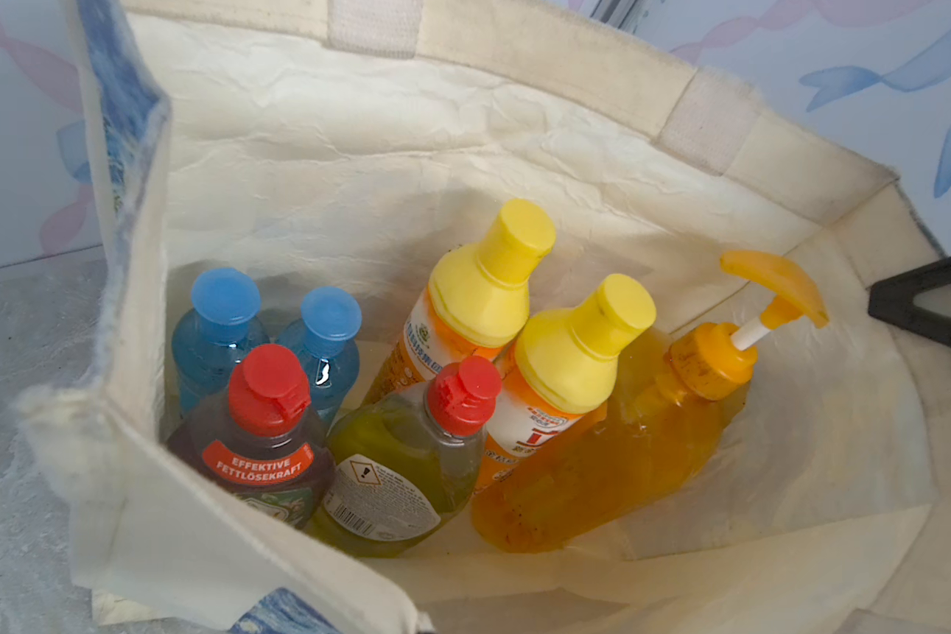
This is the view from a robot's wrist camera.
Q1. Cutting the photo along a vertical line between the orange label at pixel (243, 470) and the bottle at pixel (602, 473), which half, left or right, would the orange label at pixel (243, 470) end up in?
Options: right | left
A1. left

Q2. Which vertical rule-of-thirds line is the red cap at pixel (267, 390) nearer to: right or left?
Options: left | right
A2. left

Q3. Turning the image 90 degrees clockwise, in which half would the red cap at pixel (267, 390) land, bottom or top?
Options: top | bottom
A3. top

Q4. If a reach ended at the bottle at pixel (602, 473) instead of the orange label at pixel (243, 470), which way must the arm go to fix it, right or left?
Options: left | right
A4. left

